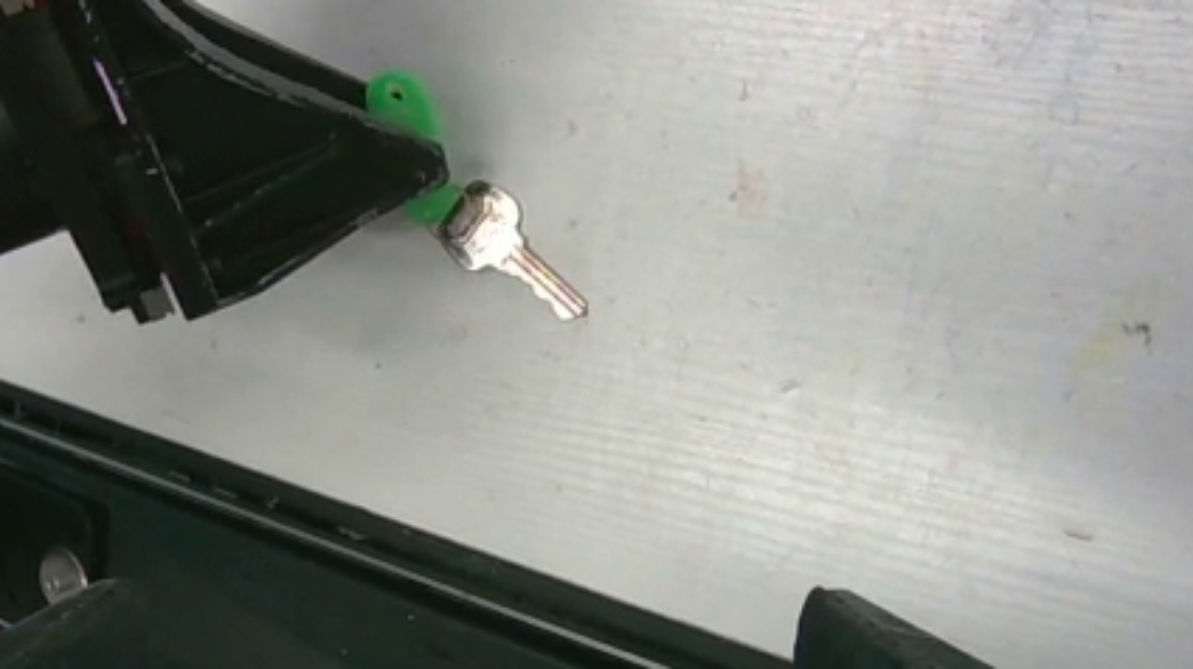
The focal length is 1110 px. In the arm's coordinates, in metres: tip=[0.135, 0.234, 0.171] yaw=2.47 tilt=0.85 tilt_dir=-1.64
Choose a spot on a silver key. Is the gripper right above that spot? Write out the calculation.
Silver key: at (482, 234)
Going straight down, the gripper lands at: (835, 433)
Gap right in the picture ≈ -0.109 m
Gap up in the picture ≈ 0.052 m
Picture right, in the arm's axes = (cos(yaw), sin(yaw)) = (cos(2.47), sin(2.47)) = (-0.783, 0.622)
Picture up, in the arm's axes = (-sin(yaw), cos(yaw)) = (-0.622, -0.783)
Move = gap right × picture right + gap up × picture up = -0.109 × (-0.783, 0.622) + 0.052 × (-0.622, -0.783) = (0.053, -0.109) m
New position = tip + move = (0.135, 0.234) + (0.053, -0.109) = (0.188, 0.125) m
Length of the move = √(0.053² + (-0.109)²) = 0.121 m
Lined up (within 0.02 m)? 0.121 ≥ 0.02, so no
